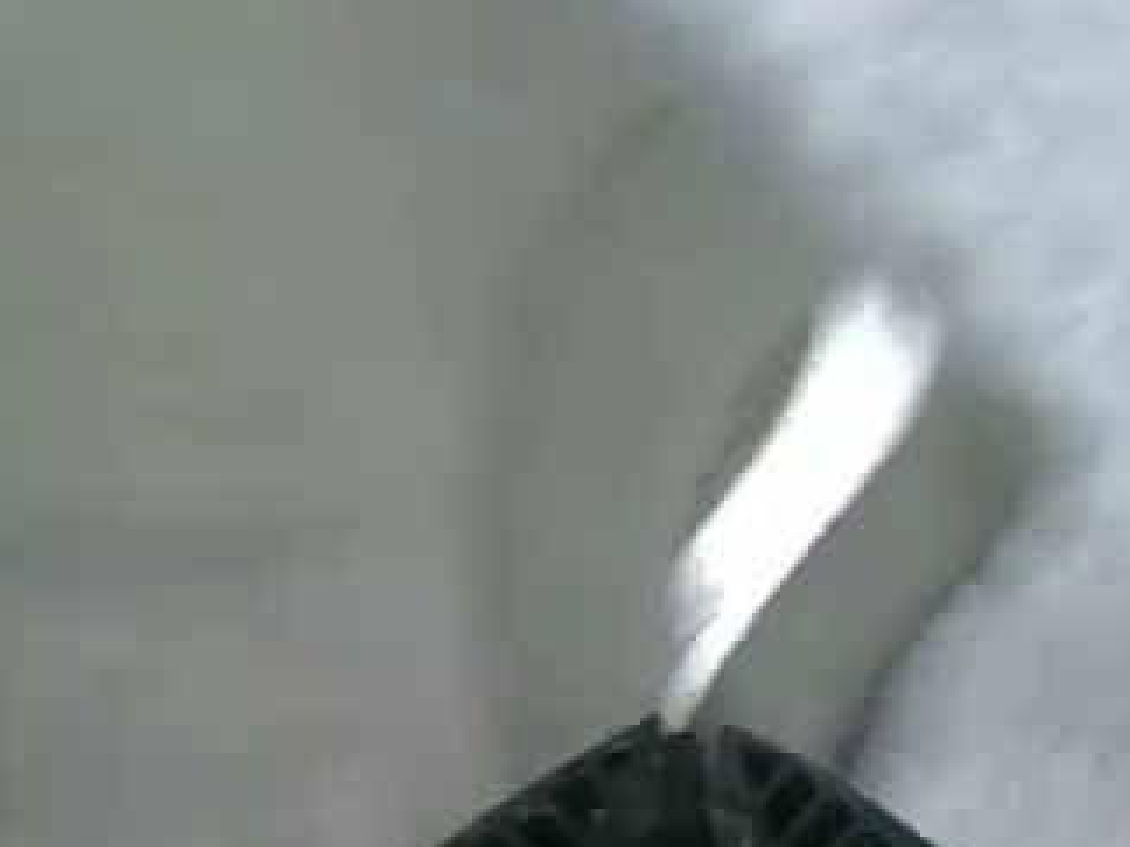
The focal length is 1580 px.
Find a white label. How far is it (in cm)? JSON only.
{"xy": [806, 488], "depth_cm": 16.3}
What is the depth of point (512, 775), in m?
0.170
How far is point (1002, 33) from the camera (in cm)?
14.8
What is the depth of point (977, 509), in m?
0.167
